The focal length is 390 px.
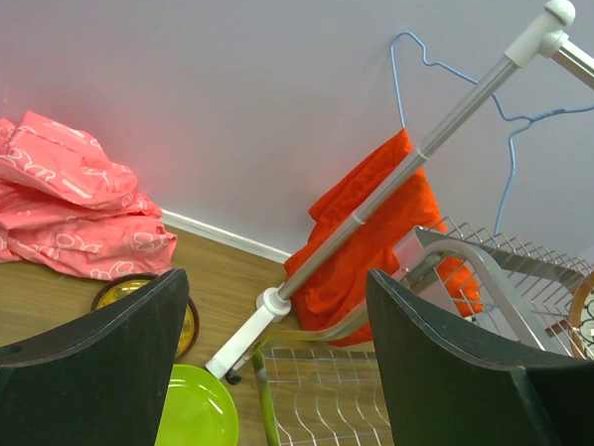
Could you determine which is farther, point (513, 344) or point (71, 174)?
point (71, 174)

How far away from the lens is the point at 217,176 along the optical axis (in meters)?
0.692

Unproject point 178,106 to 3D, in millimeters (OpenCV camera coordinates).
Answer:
(-184, -180, 602)

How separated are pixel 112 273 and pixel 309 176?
1.188 feet

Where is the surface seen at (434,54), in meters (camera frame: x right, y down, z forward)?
(0.203, -0.249, 0.576)

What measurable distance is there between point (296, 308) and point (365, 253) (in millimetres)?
191

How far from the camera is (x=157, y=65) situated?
1.834 feet

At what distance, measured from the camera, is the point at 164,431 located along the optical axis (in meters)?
0.467

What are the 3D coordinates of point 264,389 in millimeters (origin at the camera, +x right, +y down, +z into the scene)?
(-43, 225, 518)

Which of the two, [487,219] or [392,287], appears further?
[487,219]

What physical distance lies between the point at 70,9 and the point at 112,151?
8.42 inches

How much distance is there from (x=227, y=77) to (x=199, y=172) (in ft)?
0.584

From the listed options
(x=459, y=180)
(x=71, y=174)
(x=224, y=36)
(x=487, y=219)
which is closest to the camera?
(x=71, y=174)

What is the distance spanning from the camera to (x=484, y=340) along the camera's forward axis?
0.080 meters

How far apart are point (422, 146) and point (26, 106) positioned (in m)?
0.579

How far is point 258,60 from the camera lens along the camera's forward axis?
0.566 m

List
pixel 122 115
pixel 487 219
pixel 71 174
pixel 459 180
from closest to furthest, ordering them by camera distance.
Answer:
pixel 71 174 < pixel 122 115 < pixel 459 180 < pixel 487 219

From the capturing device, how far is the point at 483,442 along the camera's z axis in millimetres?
63

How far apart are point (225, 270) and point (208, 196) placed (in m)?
0.141

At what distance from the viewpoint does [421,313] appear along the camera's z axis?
3.85 inches

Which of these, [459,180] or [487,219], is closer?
[459,180]

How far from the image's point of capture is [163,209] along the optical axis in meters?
0.729

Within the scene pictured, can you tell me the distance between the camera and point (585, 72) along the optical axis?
386 millimetres
